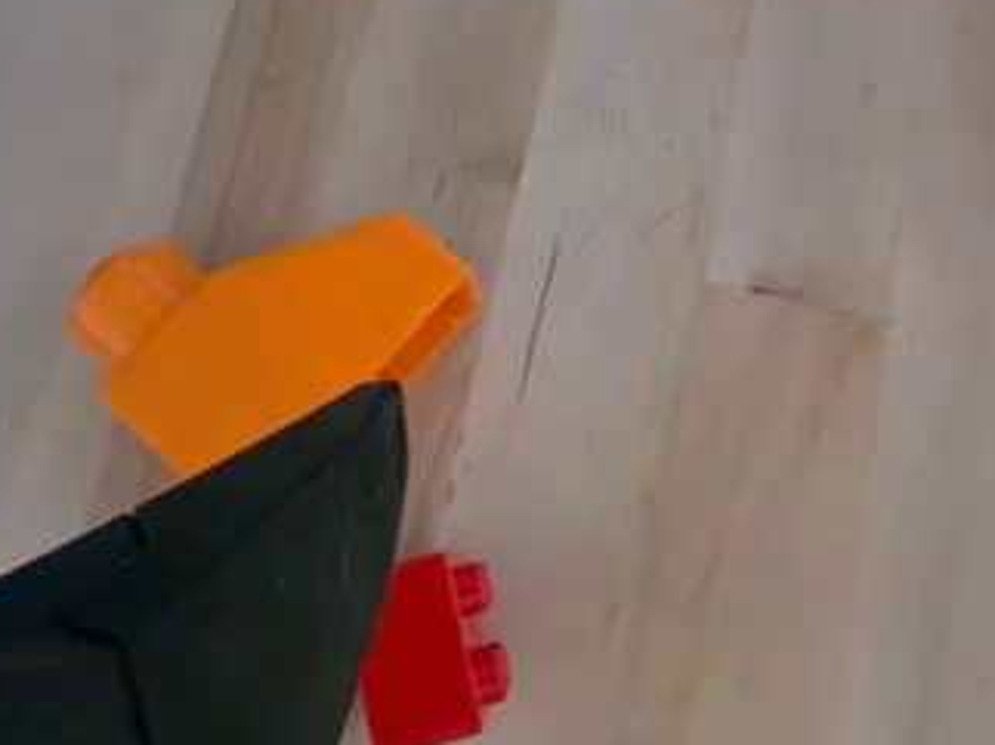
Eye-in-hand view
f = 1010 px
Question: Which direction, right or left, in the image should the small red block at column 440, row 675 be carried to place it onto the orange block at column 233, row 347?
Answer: left

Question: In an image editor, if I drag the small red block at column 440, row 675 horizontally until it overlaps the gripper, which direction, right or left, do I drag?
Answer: right

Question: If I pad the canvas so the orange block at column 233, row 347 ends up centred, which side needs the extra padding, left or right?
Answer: left

